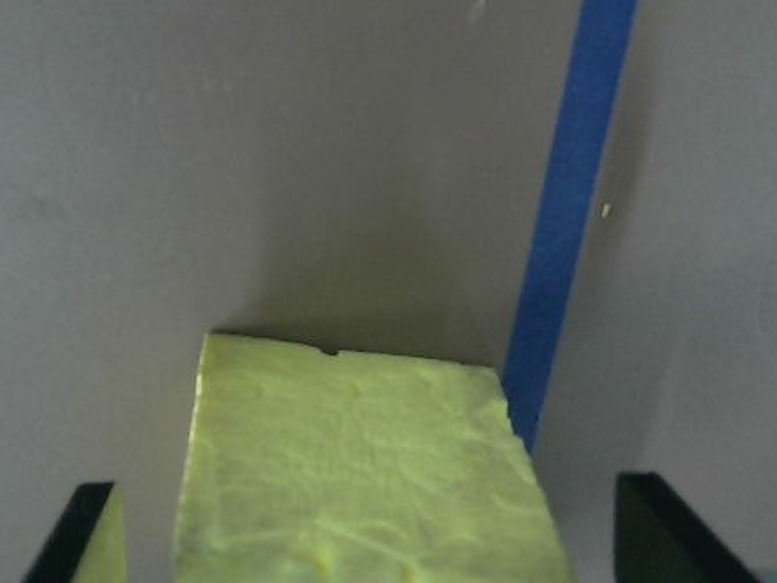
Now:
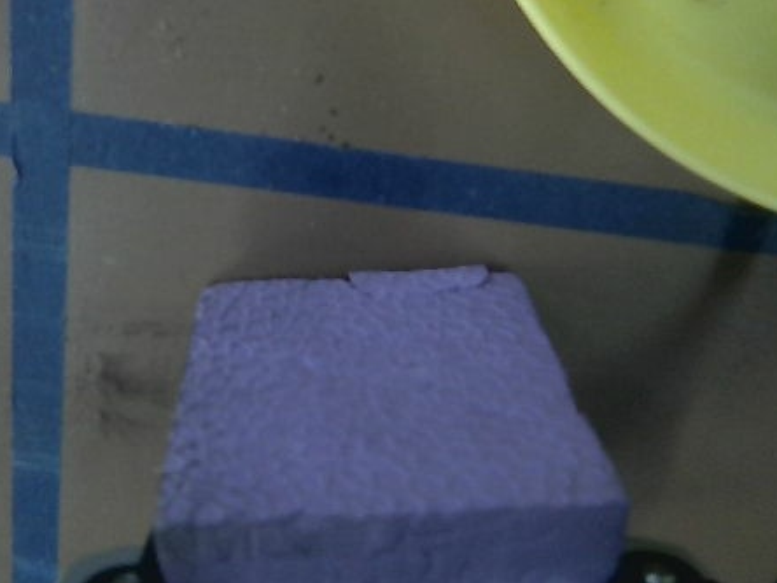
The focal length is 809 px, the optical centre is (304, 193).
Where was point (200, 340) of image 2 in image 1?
moved
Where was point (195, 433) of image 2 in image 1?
moved
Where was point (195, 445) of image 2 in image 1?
moved
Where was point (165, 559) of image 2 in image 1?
on the gripper
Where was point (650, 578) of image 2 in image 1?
on the gripper
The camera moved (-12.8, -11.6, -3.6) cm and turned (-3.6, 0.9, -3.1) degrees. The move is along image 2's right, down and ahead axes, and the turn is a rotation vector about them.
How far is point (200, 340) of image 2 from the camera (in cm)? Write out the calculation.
Match in image 1: it moved, so can't triangulate
Estimated depth ≈ 13.7 cm
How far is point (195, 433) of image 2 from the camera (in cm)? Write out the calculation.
Match in image 1: it moved, so can't triangulate
Estimated depth ≈ 11.7 cm
